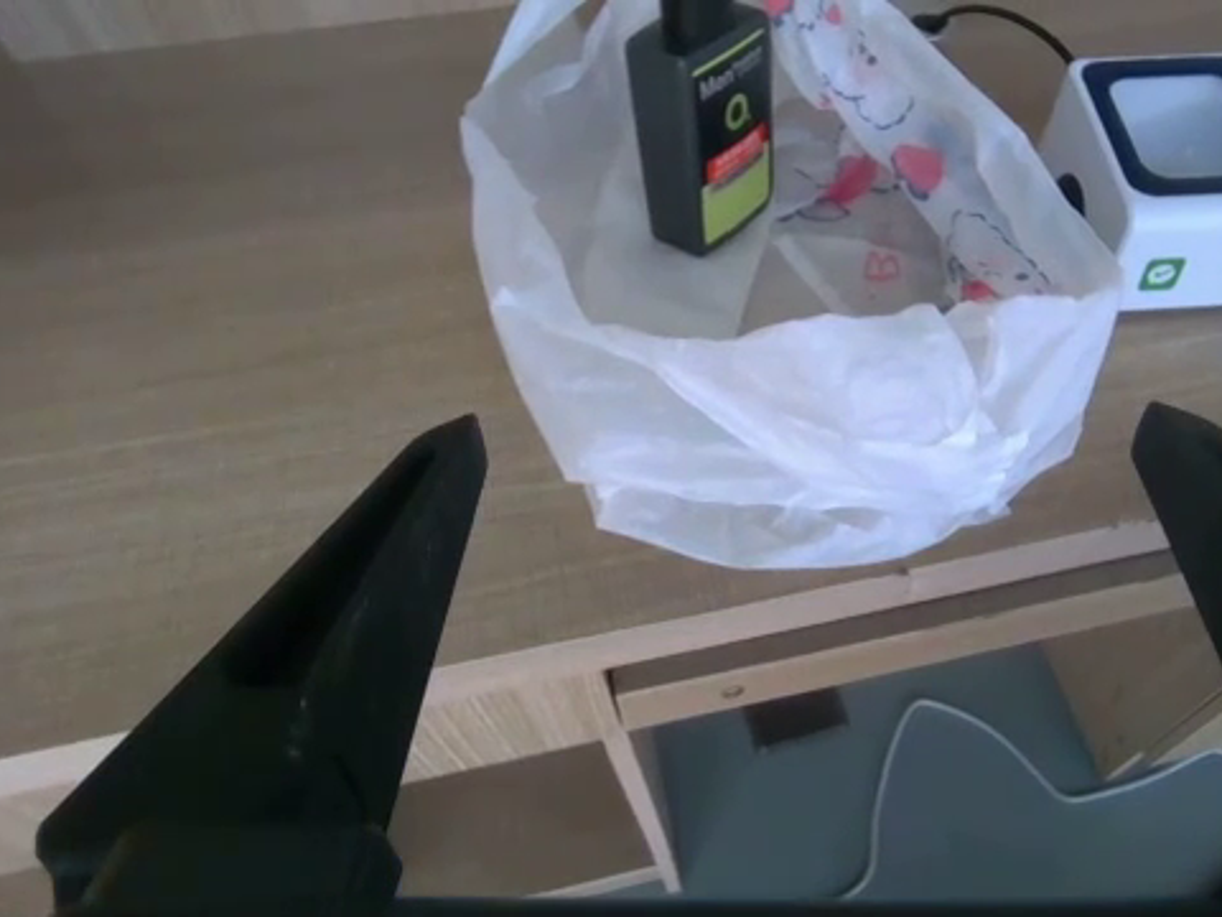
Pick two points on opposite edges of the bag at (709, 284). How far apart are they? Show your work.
True size ≈ 21.4 cm
Opposite edges: (484, 284), (1116, 284)
Size in the image = 1116 - 484 = 632 px
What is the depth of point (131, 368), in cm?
36.2
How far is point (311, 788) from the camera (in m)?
0.078
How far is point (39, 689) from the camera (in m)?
0.280
